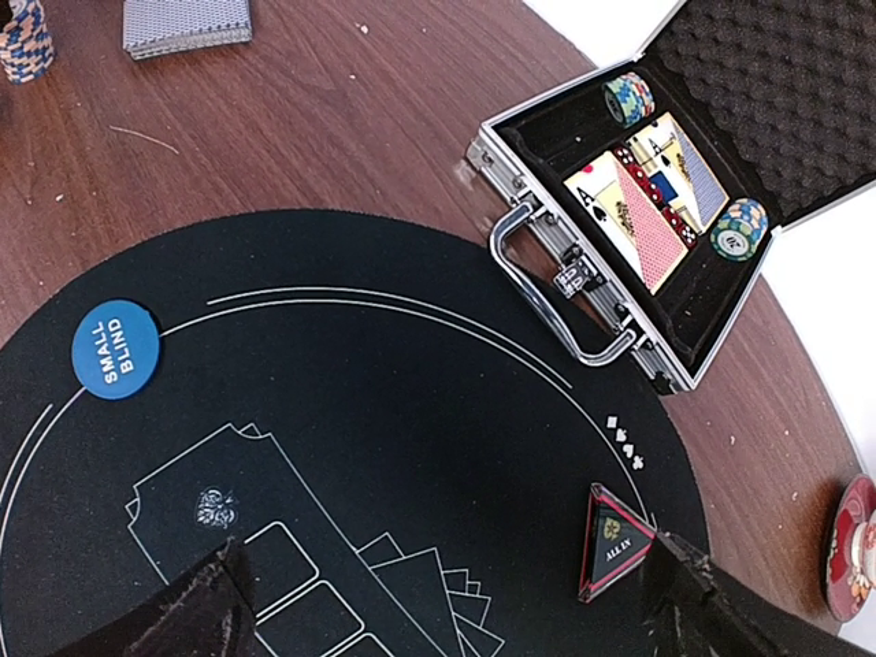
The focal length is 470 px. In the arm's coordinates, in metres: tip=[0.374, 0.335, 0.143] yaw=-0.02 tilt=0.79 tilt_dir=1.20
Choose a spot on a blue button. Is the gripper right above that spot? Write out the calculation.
Blue button: pixel (117, 342)
Going straight down, the gripper lands at: (366, 521)
Error right in the image: about -0.129 m
Error up in the image: about 0.076 m
Image right, in the arm's axes = (cos(yaw), sin(yaw)) = (cos(-0.02), sin(-0.02)) = (1.000, -0.020)
Image up, in the arm's axes = (-sin(yaw), cos(yaw)) = (0.020, 1.000)
Move = error right * image right + error up * image up = -0.129 * (1.000, -0.020) + 0.076 * (0.020, 1.000) = (-0.127, 0.079) m
Target = tip + move = (0.374, 0.335) + (-0.127, 0.079) = (0.247, 0.414) m
Distance to move = sqrt((-0.127)^2 + 0.079^2) = 0.150 m
Lined up (within 0.02 m)? 0.150 >= 0.02, so no
